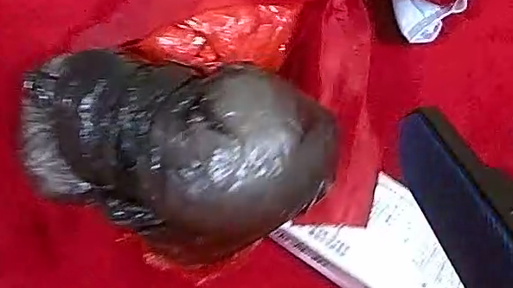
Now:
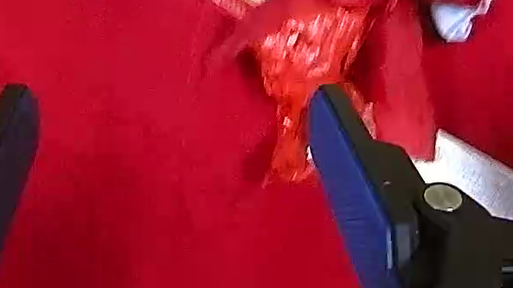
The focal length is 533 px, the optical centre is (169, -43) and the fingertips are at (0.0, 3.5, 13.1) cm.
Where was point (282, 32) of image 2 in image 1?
[183, 32]
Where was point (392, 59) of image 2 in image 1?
[327, 79]
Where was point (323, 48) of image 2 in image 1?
[240, 55]
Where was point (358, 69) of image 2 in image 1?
[284, 84]
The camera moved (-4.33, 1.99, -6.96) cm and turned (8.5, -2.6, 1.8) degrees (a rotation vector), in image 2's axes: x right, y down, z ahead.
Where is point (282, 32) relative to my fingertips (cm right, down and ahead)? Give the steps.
Same point in image 1: (183, 32)
Lens distortion: small
With the camera's turn undone = (183, 32) rotated by (-8.5, 2.6, -1.8) degrees = (212, 114)
Disparity in y = 114 - 32 = 82 px
Pixels from centre = 114 - (-43) = 157 px
Depth = (focal length * move down - pixels from centre * move ahead) / disparity = (533 * 1.99 - 157 * (-6.96)) / 82 = (1060.67 - (-1092.72)) / 82 = 2153.39 / 82 = 26.3 cm
Right of the camera: about 5.7 cm
Down from the camera: about 3.8 cm
Offset = (right, down, depth) - fingertips = (5.7, 3.8, 26.3) - (0.0, 3.5, 13.1) = (5.7, 0.3, 13.2) cm
Would the fingertips close on that exact spot? no
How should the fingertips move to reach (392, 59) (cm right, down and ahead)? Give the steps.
Same point in image 1: (327, 79)
Lens distortion: large, but it has little effect on this depth
With the camera's turn undone = (327, 79) rotated by (-8.5, 2.6, -1.8) degrees = (367, 163)
Disparity in y = 163 - 59 = 104 px
Pixels from centre = 163 - (-43) = 206 px
Depth = (focal length * move down - pixels from centre * move ahead) / disparity = (533 * 1.99 - 206 * (-6.96)) / 104 = (1060.67 - (-1433.76)) / 104 = 2494.43 / 104 = 24.0 cm
Right of the camera: about 10.8 cm
Down from the camera: about 4.9 cm
Offset = (right, down, depth) - fingertips = (10.8, 4.9, 24.0) - (0.0, 3.5, 13.1) = (10.8, 1.4, 10.9) cm
Would the fingertips close on that exact spot? no
